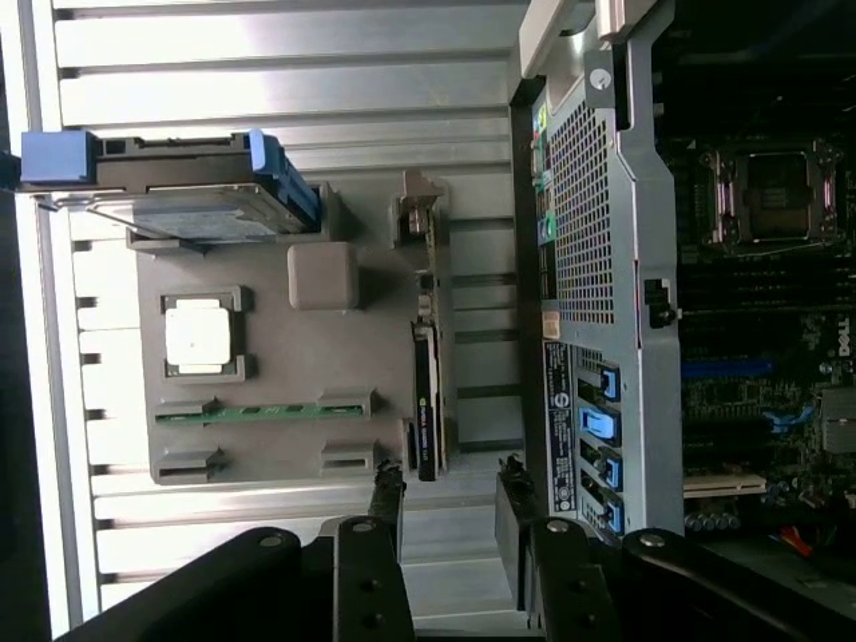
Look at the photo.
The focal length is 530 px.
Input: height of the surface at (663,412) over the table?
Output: 0.168 m
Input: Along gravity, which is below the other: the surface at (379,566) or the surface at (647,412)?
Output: The surface at (647,412)
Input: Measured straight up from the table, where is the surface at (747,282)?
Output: 0.019 m
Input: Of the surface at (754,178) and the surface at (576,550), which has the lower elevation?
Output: The surface at (754,178)
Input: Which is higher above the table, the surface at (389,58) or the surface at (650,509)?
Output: The surface at (650,509)
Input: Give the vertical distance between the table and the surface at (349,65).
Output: 0.000 m
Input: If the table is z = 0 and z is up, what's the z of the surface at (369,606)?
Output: 0.301 m
